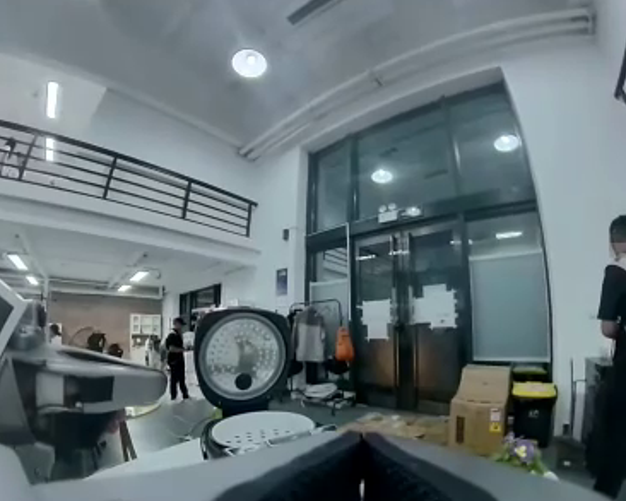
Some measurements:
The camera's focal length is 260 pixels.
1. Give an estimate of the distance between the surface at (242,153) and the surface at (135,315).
~17.4 ft
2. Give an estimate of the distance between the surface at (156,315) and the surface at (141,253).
~10.8 ft
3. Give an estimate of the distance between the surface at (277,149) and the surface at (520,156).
~13.9 ft
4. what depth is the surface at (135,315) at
~22.1 ft
